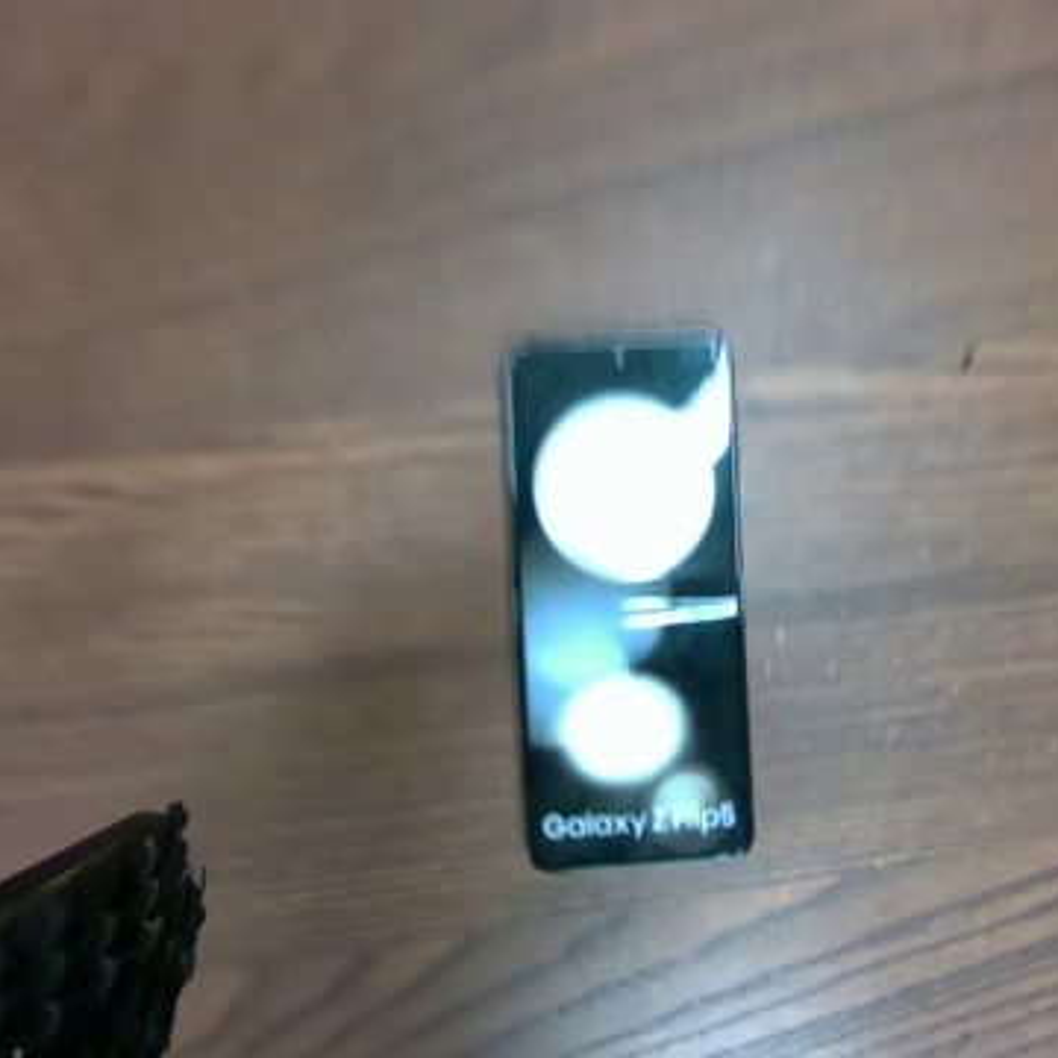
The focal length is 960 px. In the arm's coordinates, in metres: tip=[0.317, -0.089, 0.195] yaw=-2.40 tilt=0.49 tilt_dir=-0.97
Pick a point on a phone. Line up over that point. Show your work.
Phone: at (624, 401)
Going straight down, the gripper lands at: (600, 659)
Error right in the picture ≈ 0.006 m
Error up in the picture ≈ 0.080 m
Picture right, in the arm's axes = (cos(yaw), sin(yaw)) = (cos(-2.40), sin(-2.40)) = (-0.737, -0.675)
Picture up, in the arm's axes = (-sin(yaw), cos(yaw)) = (0.675, -0.737)
Move = error right × picture right + error up × picture up = 0.006 × (-0.737, -0.675) + 0.080 × (0.675, -0.737) = (0.050, -0.063) m
Target = tip + move = (0.317, -0.089) + (0.050, -0.063) = (0.367, -0.152) m
Length of the move = √(0.050² + (-0.063)²) = 0.080 m
Lined up already (within 0.02 m)? 0.080 ≥ 0.02, so no
